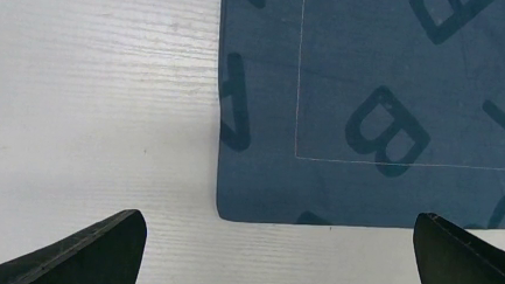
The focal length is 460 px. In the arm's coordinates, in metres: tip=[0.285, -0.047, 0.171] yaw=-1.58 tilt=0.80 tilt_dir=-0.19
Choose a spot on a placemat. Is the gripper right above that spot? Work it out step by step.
Placemat: pixel (413, 70)
Spot straight below the gripper: (246, 171)
Offset right in the image ~ 0.112 m
Offset up in the image ~ 0.067 m
Image right, in the arm's axes = (cos(yaw), sin(yaw)) = (cos(-1.58), sin(-1.58)) = (-0.009, -1.000)
Image up, in the arm's axes = (-sin(yaw), cos(yaw)) = (1.000, -0.009)
Move = offset right * image right + offset up * image up = 0.112 * (-0.009, -1.000) + 0.067 * (1.000, -0.009) = (0.066, -0.113) m
New position = tip + move = (0.285, -0.047) + (0.066, -0.113) = (0.351, -0.160) m
Distance to move = sqrt(0.066**2 + (-0.113)**2) = 0.131 m
Lined up (within 0.02 m)? 0.131 >= 0.02, so no
